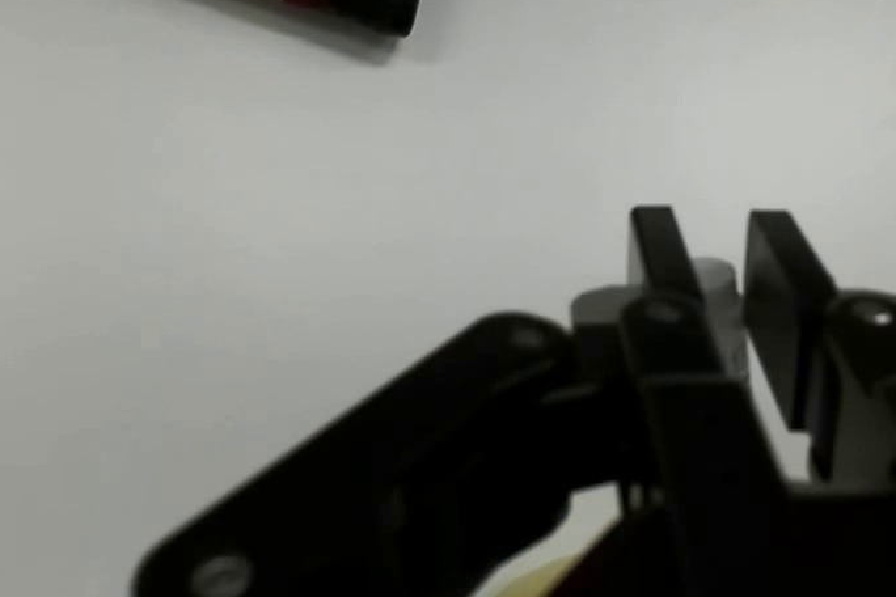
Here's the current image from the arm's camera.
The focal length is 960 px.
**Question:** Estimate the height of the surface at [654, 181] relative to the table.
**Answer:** Around 0.0 centimeters.

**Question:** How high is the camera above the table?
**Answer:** Around 29.1 centimeters.

